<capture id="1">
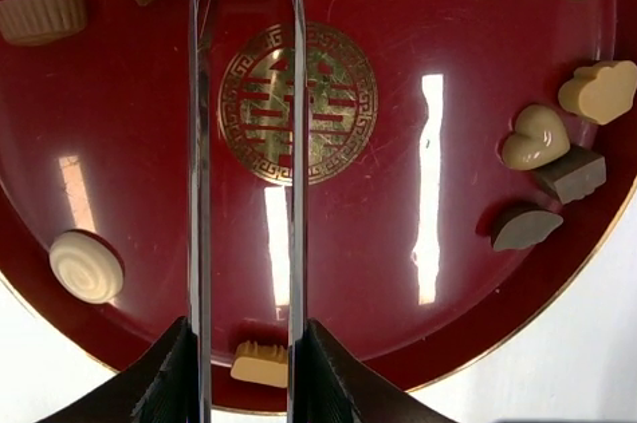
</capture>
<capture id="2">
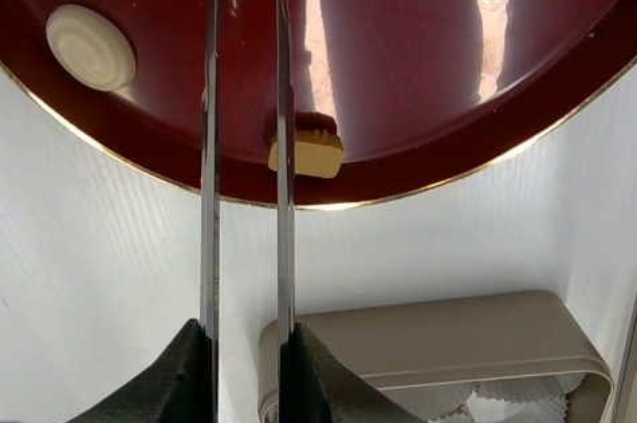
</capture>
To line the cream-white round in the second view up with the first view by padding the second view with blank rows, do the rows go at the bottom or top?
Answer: top
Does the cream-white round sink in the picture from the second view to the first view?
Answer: yes
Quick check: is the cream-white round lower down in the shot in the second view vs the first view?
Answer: no
